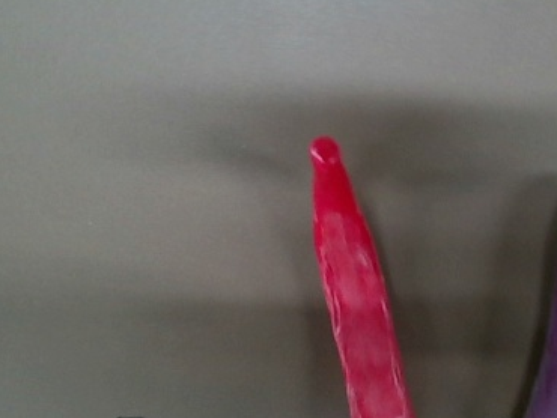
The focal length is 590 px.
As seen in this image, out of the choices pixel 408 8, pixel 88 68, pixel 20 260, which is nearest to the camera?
pixel 408 8

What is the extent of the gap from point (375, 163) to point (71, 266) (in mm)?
138

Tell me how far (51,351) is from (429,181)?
18.5 centimetres

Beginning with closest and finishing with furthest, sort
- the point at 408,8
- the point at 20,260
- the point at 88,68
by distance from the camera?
the point at 408,8 → the point at 88,68 → the point at 20,260

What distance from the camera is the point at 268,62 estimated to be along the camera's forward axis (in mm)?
228

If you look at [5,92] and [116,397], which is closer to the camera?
[5,92]

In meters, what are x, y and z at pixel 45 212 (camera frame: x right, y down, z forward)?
(-0.096, 0.002, 0.258)

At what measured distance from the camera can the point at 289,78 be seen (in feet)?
0.751

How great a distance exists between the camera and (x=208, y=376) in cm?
27.2

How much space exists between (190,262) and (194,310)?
0.90 inches

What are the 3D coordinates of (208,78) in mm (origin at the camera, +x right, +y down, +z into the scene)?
(-27, -51, 233)

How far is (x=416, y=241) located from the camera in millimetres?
242

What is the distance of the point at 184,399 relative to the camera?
27.7 cm

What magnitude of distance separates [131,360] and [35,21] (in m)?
0.147

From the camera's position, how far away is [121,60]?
0.235m

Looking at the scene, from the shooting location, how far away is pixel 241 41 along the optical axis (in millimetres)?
227

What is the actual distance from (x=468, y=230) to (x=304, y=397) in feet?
0.356

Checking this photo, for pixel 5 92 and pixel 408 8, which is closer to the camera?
pixel 408 8

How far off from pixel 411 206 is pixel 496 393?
0.329ft

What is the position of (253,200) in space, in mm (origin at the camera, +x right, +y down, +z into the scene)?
(-10, -3, 245)

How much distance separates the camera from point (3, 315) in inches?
10.80

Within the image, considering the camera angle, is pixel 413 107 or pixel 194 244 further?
pixel 194 244

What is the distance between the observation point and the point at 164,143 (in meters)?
0.243
